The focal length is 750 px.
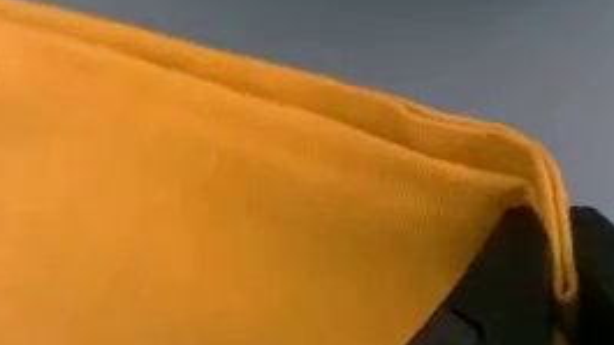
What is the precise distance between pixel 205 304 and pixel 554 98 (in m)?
0.084

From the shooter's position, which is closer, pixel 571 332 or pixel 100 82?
pixel 571 332

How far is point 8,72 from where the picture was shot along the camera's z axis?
13.2 cm

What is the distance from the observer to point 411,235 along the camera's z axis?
0.413 ft

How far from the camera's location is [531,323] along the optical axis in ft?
0.229

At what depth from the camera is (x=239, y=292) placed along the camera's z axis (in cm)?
13.3

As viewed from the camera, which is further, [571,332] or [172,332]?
[172,332]

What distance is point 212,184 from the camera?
0.133 meters

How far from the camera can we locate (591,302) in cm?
7.9

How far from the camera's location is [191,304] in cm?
13.2

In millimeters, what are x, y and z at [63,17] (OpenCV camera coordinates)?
(-39, -26, 133)

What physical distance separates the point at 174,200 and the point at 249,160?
1.4 centimetres

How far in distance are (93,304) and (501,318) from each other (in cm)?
7.9

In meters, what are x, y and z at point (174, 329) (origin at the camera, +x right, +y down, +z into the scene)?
(-0.020, 0.025, 0.132)

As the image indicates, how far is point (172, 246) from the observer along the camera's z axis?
133mm

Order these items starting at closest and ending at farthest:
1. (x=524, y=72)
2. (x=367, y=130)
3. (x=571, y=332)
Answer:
(x=571, y=332) < (x=367, y=130) < (x=524, y=72)

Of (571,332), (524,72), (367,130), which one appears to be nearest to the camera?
(571,332)

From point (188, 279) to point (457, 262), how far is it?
0.145 feet

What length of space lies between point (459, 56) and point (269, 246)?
58 millimetres

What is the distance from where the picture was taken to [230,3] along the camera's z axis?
0.152 metres

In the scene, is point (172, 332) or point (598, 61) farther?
point (598, 61)

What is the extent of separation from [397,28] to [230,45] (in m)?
0.034

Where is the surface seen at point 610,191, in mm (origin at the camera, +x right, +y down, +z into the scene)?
(67, 5, 159)
